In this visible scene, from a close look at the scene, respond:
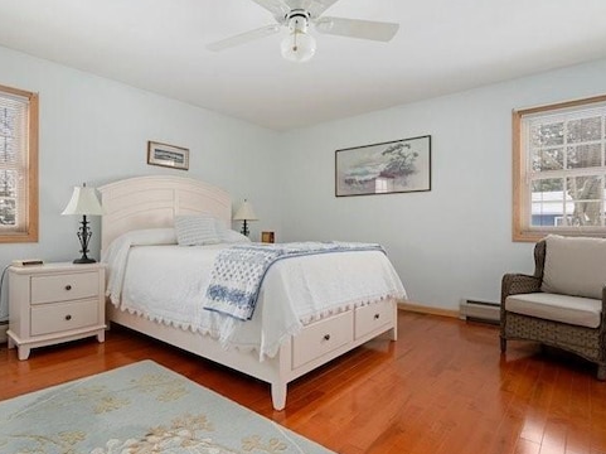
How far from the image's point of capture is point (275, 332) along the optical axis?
1.91 metres

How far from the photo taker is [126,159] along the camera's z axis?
3.63 m

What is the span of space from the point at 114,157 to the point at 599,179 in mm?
4683

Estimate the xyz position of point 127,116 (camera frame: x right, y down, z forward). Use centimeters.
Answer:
(-189, -118, 365)

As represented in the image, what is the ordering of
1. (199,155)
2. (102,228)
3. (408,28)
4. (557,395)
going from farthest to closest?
(199,155) > (102,228) > (408,28) > (557,395)

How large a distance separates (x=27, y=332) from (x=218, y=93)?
297 centimetres

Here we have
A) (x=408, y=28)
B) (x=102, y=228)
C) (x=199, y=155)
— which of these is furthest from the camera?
(x=199, y=155)

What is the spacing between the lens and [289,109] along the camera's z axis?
4.57m

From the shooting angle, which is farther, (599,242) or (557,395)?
(599,242)

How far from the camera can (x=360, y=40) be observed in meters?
2.91

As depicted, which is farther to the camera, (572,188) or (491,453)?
(572,188)

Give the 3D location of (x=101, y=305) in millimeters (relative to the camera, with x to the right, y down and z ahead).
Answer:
(-1750, 681, 2905)

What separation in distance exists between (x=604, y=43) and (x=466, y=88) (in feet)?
3.73

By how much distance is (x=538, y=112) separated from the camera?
3.76 metres

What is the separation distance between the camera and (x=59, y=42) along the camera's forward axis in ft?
9.00

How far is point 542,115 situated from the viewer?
3.77 m

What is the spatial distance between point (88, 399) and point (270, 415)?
1.04 m

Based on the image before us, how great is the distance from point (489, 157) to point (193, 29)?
319cm

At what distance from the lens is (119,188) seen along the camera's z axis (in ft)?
11.3

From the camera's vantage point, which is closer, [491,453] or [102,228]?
[491,453]

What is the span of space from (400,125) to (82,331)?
160 inches

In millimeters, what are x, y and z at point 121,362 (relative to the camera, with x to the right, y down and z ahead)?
(-1347, 1002, 2495)

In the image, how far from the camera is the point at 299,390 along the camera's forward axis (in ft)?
7.14
